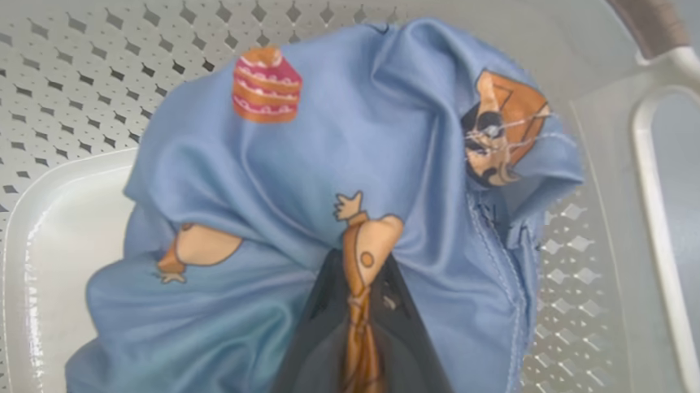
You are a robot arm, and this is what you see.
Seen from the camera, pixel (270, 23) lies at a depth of 7 inches.
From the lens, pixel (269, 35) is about 7 inches away.
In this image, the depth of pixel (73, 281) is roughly 7 inches.
